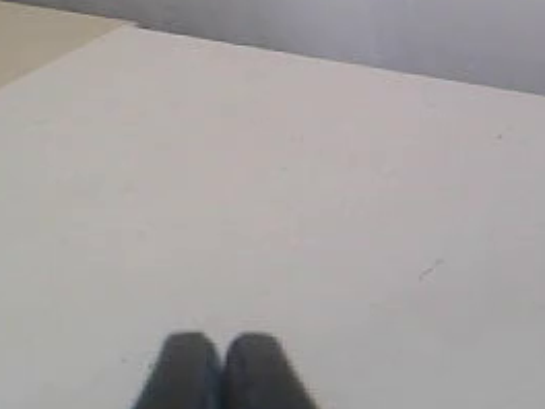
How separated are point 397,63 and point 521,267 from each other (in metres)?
0.533

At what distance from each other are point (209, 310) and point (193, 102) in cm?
41.6

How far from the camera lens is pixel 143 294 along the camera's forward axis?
2.629 feet

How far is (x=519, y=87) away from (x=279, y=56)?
0.275 metres

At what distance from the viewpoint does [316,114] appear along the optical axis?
3.361 ft

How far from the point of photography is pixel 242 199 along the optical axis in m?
0.903

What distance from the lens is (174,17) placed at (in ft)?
5.040

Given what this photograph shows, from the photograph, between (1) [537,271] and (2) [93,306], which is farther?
(2) [93,306]

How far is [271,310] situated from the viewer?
0.744 meters

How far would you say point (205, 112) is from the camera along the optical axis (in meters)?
1.095

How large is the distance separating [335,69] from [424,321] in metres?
0.479

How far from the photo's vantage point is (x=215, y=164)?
978 mm

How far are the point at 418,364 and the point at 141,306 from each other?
0.232 metres

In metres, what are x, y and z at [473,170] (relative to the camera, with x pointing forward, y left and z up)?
(0.857, -0.166, 0.029)

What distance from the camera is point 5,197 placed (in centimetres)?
102.2

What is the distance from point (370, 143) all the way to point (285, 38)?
0.448 m

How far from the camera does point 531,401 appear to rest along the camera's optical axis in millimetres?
611

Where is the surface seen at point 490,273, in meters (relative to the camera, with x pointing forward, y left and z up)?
(0.727, -0.151, -0.047)

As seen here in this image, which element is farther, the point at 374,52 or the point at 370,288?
the point at 374,52

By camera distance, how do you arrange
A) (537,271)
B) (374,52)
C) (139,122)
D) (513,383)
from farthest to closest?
1. (374,52)
2. (139,122)
3. (537,271)
4. (513,383)

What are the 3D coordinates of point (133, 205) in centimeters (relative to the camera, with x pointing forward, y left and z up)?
(93.9, 12.9, -0.1)

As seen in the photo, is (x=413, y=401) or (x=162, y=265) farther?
(x=162, y=265)

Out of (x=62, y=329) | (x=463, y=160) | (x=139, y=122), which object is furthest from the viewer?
(x=139, y=122)
